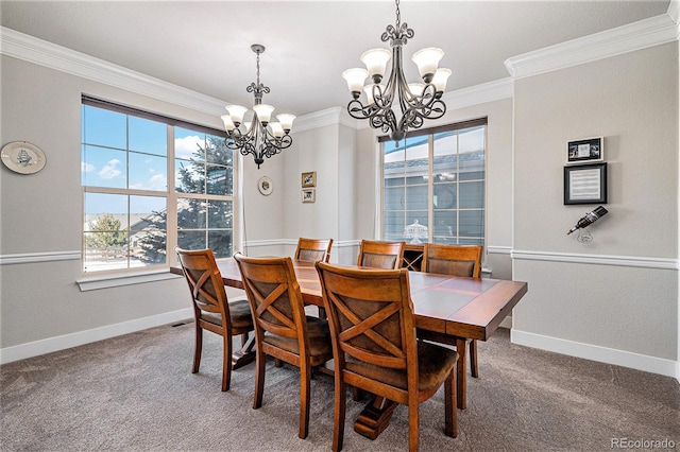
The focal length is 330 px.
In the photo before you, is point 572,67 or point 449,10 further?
point 572,67

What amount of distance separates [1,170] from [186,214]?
1.57 meters

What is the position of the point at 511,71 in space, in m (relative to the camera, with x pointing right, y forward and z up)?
(1.62, 3.08, 1.46)

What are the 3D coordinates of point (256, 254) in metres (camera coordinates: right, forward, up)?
(-1.16, 4.57, -0.39)

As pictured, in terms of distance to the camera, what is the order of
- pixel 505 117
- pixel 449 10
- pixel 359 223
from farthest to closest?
1. pixel 359 223
2. pixel 505 117
3. pixel 449 10

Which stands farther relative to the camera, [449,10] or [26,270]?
[26,270]

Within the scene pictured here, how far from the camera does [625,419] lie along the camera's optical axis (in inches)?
74.2

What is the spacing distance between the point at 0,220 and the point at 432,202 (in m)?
4.13

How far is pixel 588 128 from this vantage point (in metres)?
2.71

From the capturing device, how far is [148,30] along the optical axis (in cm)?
252

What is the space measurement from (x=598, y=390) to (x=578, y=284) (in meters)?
0.90

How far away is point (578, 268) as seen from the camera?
279 cm

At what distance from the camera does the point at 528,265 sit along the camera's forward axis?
9.91ft

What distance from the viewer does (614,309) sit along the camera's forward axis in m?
2.64

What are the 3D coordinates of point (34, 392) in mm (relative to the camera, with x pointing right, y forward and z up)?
(-2029, 2176, -1105)

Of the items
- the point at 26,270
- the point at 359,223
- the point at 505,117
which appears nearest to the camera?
the point at 26,270

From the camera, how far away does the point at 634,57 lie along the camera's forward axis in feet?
8.36

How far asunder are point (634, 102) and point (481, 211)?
5.24 feet

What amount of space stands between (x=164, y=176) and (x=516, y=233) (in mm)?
3753

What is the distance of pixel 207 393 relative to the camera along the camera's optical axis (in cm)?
217

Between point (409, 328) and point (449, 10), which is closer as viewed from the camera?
point (409, 328)

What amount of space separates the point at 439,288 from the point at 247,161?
3.27 meters

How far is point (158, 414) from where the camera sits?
1.94 meters
